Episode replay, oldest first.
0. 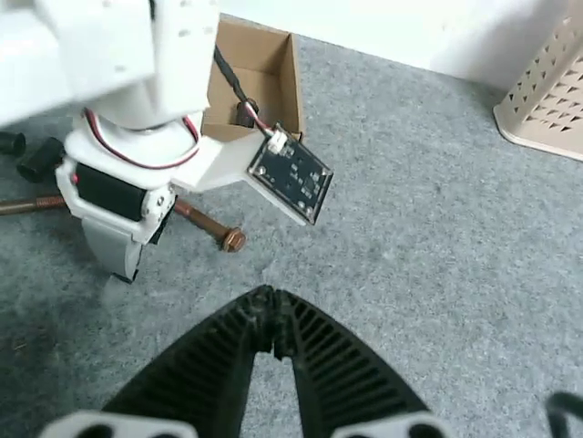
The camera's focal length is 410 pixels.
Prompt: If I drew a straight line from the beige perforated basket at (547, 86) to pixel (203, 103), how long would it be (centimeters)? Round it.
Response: 44 cm

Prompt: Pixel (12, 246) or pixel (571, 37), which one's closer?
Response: Pixel (12, 246)

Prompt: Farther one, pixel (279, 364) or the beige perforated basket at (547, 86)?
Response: The beige perforated basket at (547, 86)

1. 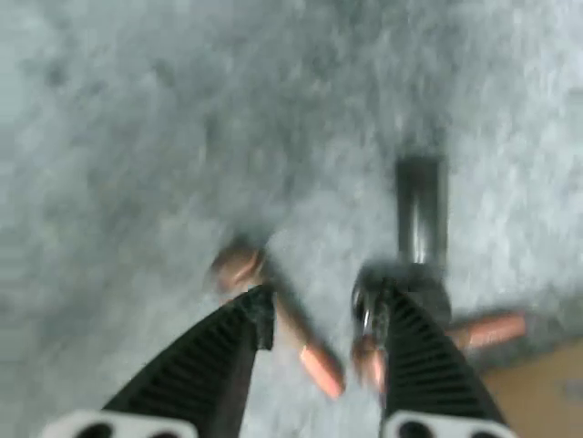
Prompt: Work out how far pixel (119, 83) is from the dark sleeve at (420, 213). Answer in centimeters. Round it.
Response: 11 cm

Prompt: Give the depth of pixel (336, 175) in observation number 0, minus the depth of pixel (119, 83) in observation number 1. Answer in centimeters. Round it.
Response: 26 cm

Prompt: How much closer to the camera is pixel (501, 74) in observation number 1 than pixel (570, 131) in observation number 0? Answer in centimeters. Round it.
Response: 34 cm

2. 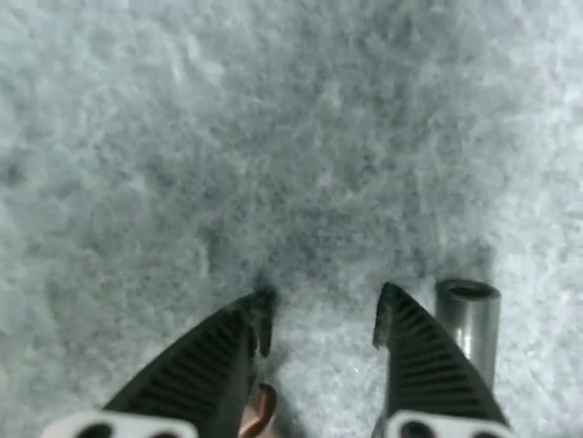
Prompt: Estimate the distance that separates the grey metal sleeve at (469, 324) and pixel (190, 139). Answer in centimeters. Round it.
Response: 10 cm

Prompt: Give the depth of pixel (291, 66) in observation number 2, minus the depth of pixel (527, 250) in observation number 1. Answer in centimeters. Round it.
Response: -6 cm

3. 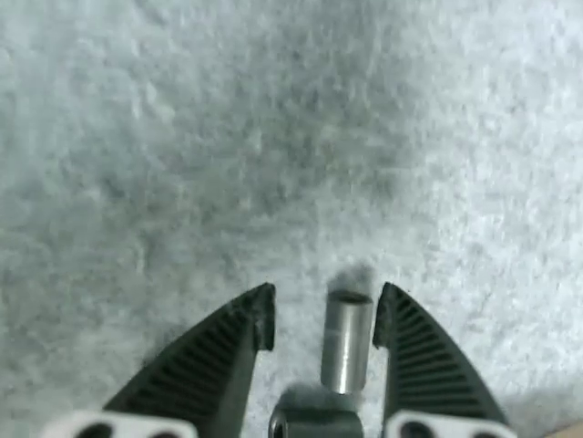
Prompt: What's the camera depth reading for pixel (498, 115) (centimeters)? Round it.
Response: 19 cm

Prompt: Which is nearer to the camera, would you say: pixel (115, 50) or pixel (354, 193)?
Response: Pixel (115, 50)

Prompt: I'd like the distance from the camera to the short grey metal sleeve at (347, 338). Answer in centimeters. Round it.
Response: 15 cm

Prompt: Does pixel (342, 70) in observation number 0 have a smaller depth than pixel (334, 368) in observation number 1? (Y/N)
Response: N

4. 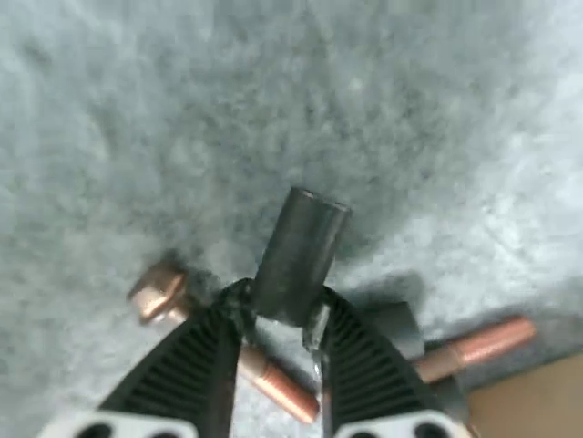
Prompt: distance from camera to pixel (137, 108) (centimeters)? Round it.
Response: 11 cm

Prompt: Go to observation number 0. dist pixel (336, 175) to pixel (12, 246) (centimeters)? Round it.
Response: 26 cm

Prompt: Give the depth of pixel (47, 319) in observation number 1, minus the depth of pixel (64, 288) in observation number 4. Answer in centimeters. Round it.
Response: 2 cm

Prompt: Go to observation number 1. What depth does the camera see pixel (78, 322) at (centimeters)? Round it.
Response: 15 cm

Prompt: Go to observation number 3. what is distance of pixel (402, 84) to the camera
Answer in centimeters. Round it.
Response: 17 cm

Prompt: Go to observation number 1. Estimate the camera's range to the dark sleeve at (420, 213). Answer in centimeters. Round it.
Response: 15 cm

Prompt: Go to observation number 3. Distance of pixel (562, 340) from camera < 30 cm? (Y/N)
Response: Y

